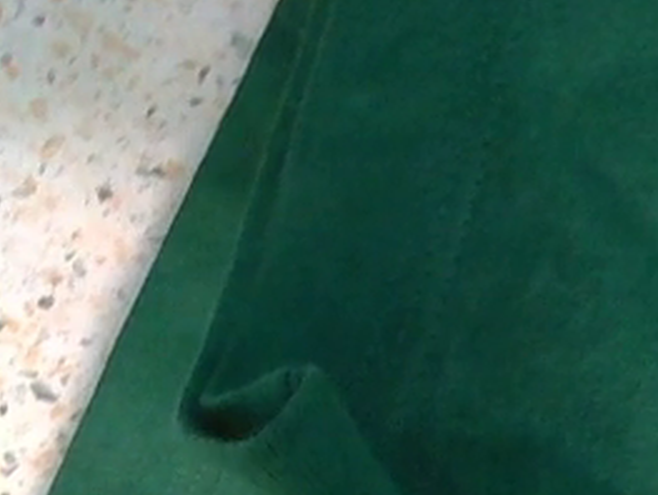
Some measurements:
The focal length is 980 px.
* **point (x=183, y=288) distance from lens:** 5.8in
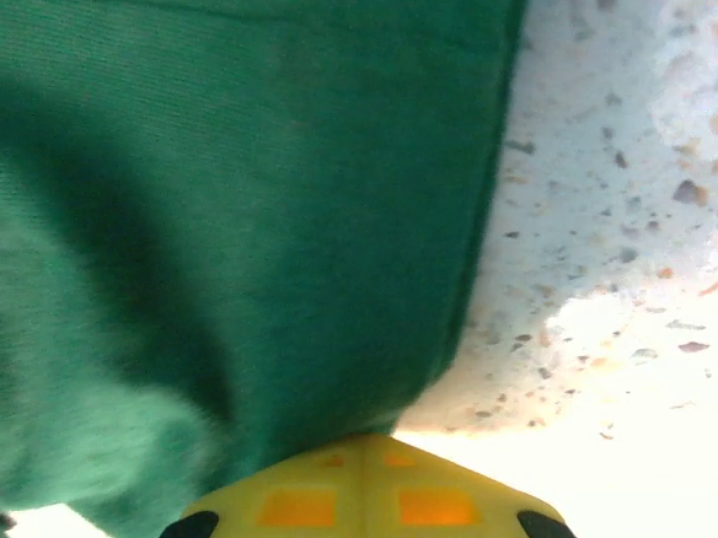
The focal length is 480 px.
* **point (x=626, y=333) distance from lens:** 2.8in
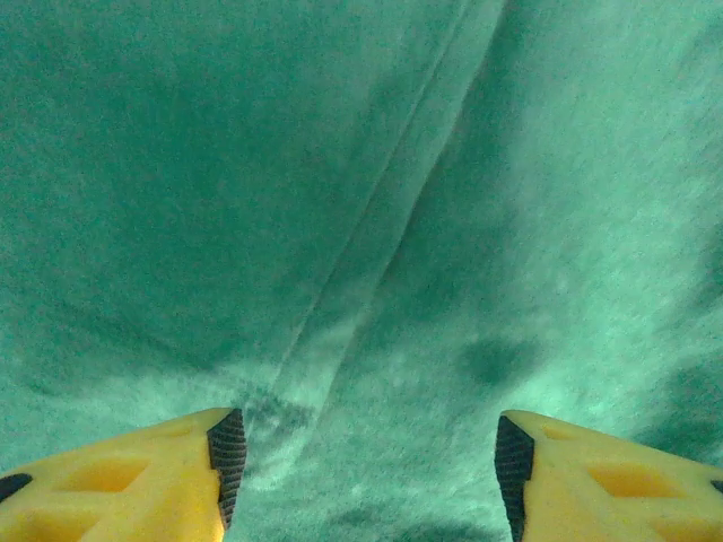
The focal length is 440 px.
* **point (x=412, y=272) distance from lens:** 4.2in
